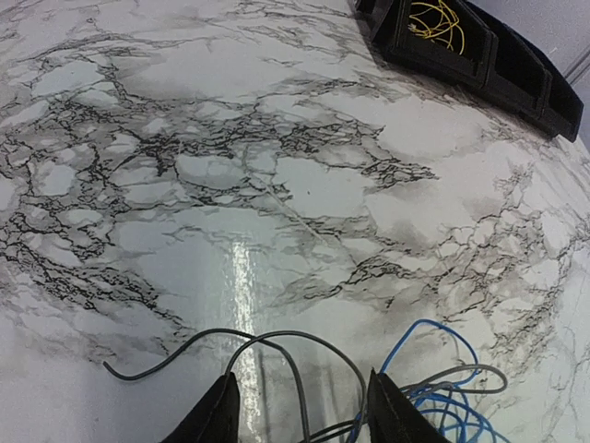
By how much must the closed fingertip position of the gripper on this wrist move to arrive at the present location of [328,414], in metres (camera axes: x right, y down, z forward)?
(0.012, 0.033, 0.033)

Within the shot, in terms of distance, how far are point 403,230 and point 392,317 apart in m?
0.057

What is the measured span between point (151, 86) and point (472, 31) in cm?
33.9

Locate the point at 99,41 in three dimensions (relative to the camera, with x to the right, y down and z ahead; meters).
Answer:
(-0.171, -0.158, 0.193)

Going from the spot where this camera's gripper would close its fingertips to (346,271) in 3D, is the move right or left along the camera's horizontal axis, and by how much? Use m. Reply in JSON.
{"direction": "right", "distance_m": 0.023}

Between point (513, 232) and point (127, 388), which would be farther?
point (513, 232)

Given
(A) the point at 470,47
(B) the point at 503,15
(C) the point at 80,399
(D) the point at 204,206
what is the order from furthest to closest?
1. (B) the point at 503,15
2. (A) the point at 470,47
3. (D) the point at 204,206
4. (C) the point at 80,399

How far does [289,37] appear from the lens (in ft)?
0.840

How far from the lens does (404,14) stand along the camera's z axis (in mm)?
234

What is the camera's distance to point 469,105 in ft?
0.991

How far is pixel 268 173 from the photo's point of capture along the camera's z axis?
0.177 meters

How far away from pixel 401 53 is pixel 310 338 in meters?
0.262

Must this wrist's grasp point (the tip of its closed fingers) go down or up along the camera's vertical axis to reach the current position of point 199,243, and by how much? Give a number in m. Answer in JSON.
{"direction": "up", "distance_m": 0.046}

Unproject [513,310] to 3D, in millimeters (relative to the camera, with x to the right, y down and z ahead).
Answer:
(156, 61, 186)

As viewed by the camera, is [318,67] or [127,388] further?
[318,67]

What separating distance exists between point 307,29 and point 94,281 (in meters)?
0.290

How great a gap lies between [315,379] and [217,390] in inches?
2.61

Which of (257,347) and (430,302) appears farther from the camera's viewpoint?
(430,302)

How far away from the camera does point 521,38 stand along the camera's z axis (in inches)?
13.89

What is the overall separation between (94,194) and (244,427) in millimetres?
137

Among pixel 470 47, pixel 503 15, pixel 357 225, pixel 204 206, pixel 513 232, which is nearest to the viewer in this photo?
pixel 204 206

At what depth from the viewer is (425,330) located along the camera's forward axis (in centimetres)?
16.0

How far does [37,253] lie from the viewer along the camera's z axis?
11.7 centimetres

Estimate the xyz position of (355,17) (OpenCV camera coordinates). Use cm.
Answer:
(6.8, -26.4, 32.7)

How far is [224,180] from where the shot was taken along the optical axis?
0.166m

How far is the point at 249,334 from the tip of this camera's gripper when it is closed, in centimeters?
4.8

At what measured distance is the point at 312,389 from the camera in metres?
0.130
